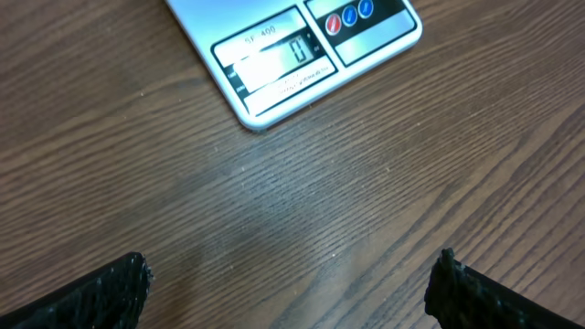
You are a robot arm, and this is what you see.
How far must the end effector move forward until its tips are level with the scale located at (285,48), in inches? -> 5.5
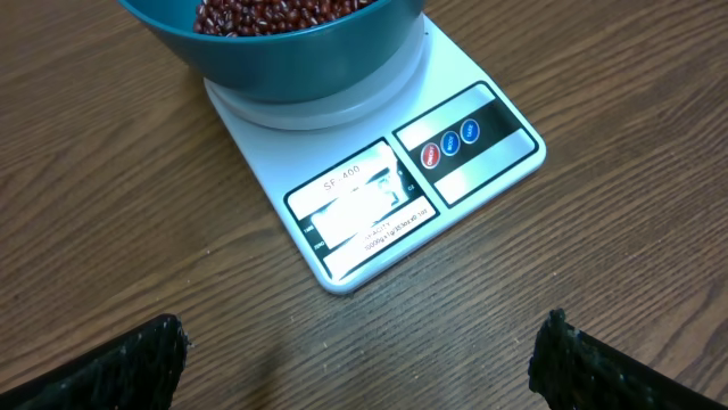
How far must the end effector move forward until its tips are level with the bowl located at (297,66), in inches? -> 3.9
